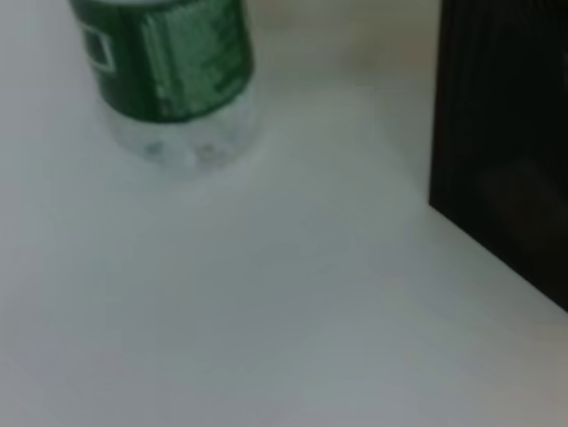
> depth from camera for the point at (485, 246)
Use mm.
337 mm from the camera.
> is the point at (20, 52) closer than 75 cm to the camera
Yep
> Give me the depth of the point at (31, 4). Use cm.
Maybe 43.9 cm.
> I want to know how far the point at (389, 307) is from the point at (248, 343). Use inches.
About 1.9 in, straight-line.
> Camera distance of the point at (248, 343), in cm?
Roughly 32.4 cm.
